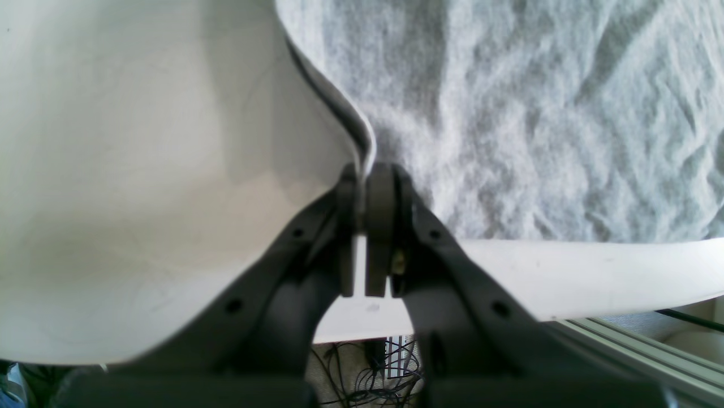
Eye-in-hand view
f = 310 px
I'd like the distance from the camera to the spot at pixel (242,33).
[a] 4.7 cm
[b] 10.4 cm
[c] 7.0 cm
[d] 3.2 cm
[b]
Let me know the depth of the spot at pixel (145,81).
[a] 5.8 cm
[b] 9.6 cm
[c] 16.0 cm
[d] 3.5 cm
[b]
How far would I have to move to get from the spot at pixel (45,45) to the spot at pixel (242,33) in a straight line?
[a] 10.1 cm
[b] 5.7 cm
[b]
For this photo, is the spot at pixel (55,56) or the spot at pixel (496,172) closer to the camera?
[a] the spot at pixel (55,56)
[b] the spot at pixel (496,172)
[a]
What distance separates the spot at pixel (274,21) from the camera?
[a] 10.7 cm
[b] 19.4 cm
[a]
